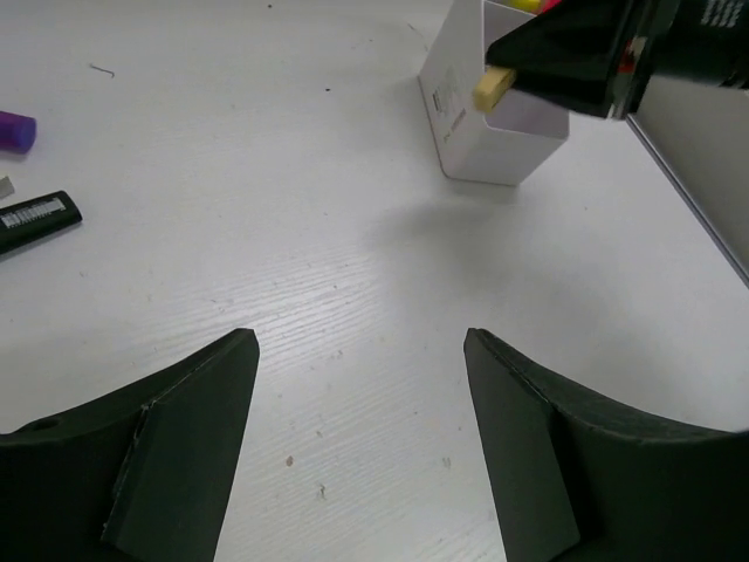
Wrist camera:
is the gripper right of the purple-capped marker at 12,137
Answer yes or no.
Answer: Yes
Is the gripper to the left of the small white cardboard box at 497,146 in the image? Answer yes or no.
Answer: Yes
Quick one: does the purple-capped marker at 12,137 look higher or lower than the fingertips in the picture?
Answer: Higher
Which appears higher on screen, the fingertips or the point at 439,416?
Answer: The fingertips
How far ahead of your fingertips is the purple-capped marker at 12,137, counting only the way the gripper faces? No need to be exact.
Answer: 18 cm
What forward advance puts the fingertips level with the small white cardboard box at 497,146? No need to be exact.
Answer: 27 cm
